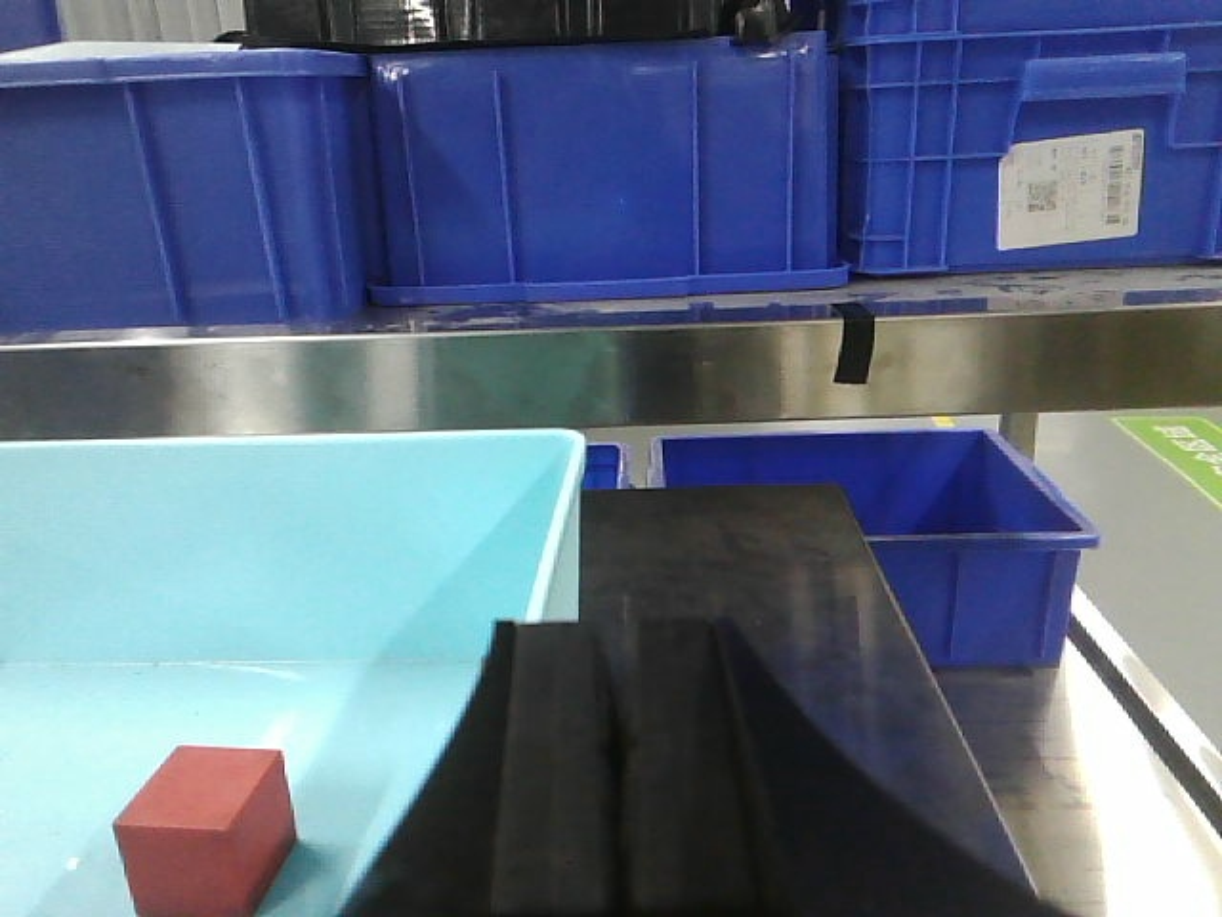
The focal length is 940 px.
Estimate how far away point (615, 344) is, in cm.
52.1
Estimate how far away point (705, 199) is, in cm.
67.1
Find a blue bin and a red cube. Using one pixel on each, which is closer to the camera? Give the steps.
Blue bin: at (659, 167), depth ≈ 66.8 cm
Red cube: at (205, 835), depth ≈ 25.9 cm
Comparison: 25.9 < 66.8
Answer: red cube
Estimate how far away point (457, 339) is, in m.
0.52
